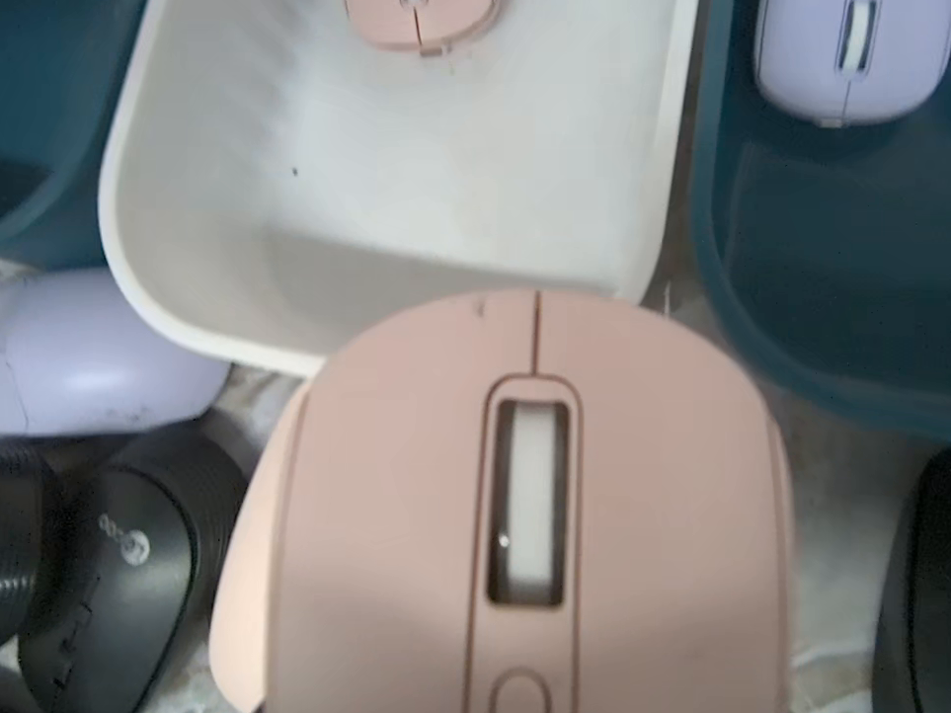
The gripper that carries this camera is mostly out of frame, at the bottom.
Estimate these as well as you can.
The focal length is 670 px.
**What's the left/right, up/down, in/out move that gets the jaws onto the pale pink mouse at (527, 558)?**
right by 0.000 m, up by 0.038 m, back by 0.012 m

